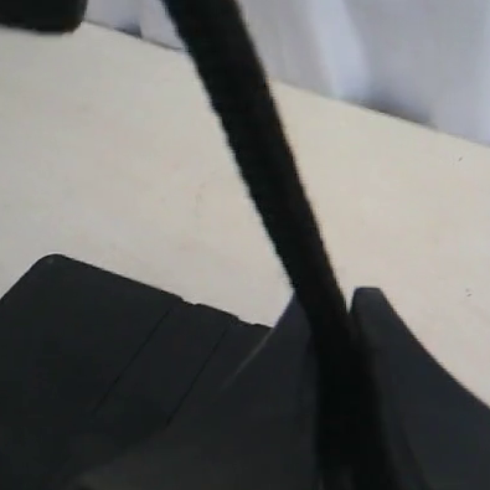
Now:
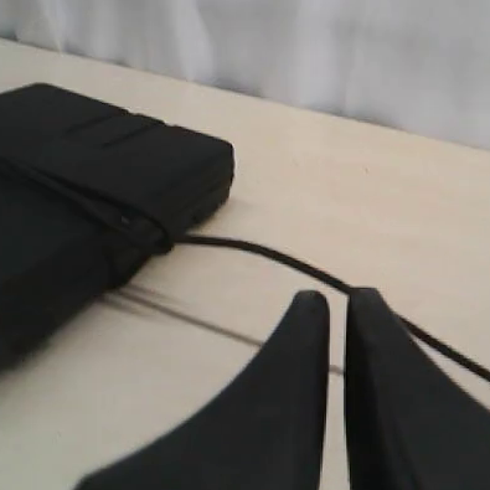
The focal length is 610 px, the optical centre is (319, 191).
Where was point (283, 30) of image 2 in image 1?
[464, 38]
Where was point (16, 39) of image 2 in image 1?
[140, 35]
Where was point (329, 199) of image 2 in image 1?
out of view
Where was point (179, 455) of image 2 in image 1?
on the gripper
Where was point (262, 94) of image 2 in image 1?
[432, 122]
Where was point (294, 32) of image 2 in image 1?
[481, 42]
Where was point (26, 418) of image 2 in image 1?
out of view
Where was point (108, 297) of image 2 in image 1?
out of view
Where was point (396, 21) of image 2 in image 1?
out of view
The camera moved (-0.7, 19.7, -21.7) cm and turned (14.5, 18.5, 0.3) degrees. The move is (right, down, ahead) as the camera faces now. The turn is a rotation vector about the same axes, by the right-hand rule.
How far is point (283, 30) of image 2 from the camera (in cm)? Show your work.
In image 1: (464, 38)
Lens distortion: small
Without the rotation = (464, 38) rotated by (-14.5, -18.5, -0.3) degrees = (262, 198)
Parallax in y = 198 - 30 = 168 px
Pixels from centre = 198 - 191 = 7 px
Depth = (focal length · move down - pixels from centre · move ahead) / parallax = (610 · 19.7 - 7 · (-21.7)) / 168 = (12017 - (-151.9)) / 168 = 12168.9 / 168 = 72.4 cm
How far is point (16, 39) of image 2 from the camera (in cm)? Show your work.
In image 1: (140, 35)
Lens distortion: small
Without the rotation = (140, 35) rotated by (-14.5, -18.5, -0.3) degrees = (-96, 183)
Parallax in y = 183 - 39 = 144 px
Pixels from centre = 183 - 191 = -8 px
Depth = (focal length · move down - pixels from centre · move ahead) / parallax = (610 · 19.7 - (-8) · (-21.7)) / 144 = (12017 - 173.6) / 144 = 11843.4 / 144 = 82.2 cm
